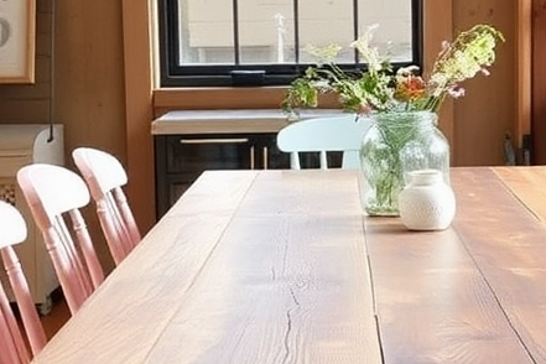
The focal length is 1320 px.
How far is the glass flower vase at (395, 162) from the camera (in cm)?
281.1
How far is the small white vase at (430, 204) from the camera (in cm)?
268.2
